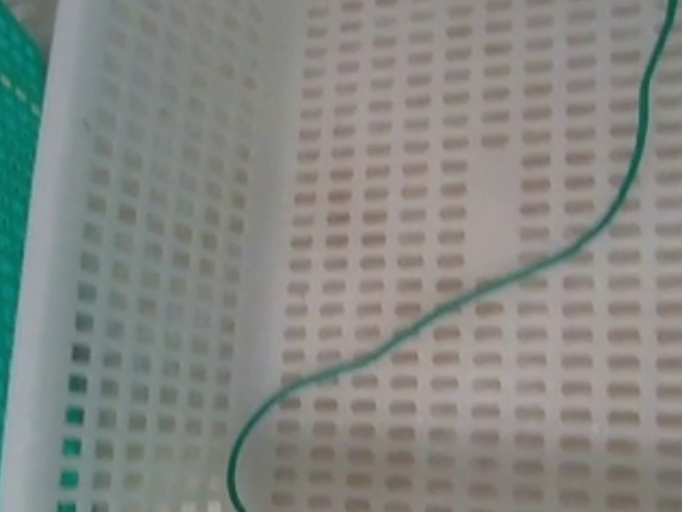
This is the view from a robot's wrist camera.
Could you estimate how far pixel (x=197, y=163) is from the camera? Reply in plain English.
33.4 centimeters, roughly.
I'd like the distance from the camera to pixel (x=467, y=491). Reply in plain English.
It's about 30.7 centimeters away.
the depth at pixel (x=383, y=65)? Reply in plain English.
Estimated at 36.0 centimeters.
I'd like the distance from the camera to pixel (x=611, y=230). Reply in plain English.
31.1 centimeters from the camera.
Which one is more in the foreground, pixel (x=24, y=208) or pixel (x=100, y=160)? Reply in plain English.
The closer one is pixel (x=100, y=160).
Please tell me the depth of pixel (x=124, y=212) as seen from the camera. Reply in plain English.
Around 30.1 centimeters.
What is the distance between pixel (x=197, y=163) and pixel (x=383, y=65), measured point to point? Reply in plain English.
Just about 8.9 centimeters.
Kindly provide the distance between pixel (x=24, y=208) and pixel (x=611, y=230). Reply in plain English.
The distance is about 24.1 centimeters.
